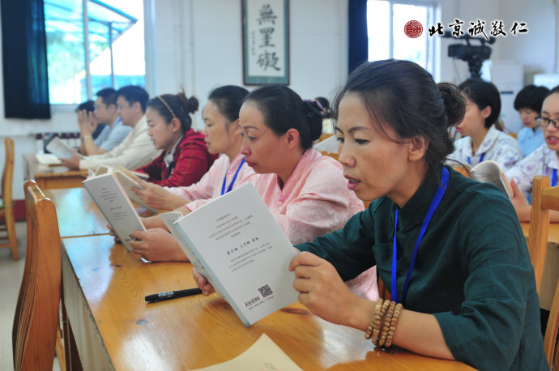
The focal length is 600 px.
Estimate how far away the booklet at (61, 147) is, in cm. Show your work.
Opposite edges: (49, 141), (72, 156)
True size ≈ 16.5 cm
Size in pixels = √((72 − 49)² + (156 − 141)²) = 27 px
Distance = focal length × true size ÷ size in pixels = 600 × 16.5 ÷ 27 = 366.7 cm
